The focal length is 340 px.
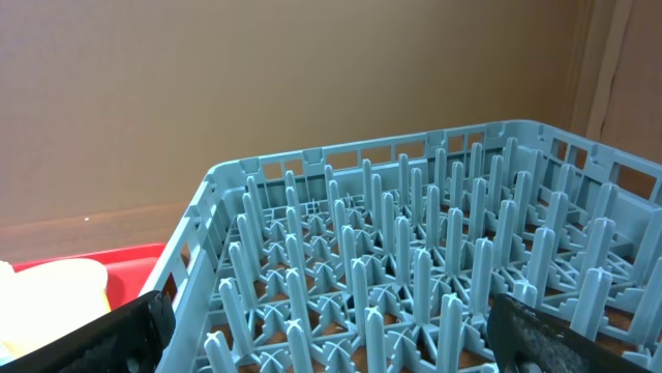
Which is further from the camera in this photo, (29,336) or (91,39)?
(91,39)

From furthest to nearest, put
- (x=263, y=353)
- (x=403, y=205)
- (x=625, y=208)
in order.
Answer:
(x=403, y=205) > (x=625, y=208) > (x=263, y=353)

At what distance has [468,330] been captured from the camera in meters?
0.284

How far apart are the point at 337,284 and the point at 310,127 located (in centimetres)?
31.1

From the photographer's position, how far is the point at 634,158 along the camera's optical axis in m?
0.348

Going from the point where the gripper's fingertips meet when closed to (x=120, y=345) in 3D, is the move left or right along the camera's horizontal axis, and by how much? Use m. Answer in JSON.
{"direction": "left", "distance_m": 0.045}

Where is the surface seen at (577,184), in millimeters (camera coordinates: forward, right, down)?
(409, 308, 0)

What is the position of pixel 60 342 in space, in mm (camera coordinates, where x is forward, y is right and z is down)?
(63, -50, 30)

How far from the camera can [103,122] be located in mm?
547

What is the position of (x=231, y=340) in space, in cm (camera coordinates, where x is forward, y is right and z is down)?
(31.6, -9.1, 14.6)

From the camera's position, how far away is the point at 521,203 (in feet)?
1.341

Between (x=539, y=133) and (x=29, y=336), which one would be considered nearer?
(x=29, y=336)

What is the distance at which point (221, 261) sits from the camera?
0.393 m

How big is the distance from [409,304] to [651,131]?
510 millimetres

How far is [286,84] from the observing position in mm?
558

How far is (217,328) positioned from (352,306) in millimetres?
135

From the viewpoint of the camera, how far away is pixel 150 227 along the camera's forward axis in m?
0.552

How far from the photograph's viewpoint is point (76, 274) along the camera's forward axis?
0.403 meters

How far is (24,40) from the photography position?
490 millimetres

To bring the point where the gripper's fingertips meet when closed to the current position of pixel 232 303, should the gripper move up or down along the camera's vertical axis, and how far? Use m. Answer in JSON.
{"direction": "down", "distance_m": 0.060}

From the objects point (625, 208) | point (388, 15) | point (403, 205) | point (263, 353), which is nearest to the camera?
point (263, 353)

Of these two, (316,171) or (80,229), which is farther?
(80,229)

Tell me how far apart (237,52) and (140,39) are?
14.5 cm

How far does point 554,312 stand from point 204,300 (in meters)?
0.330

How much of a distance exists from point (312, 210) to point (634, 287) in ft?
1.206

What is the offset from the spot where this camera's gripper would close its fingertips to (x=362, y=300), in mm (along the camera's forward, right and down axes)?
(212, 32, 71)

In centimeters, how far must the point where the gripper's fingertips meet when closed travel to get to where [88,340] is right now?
5.6
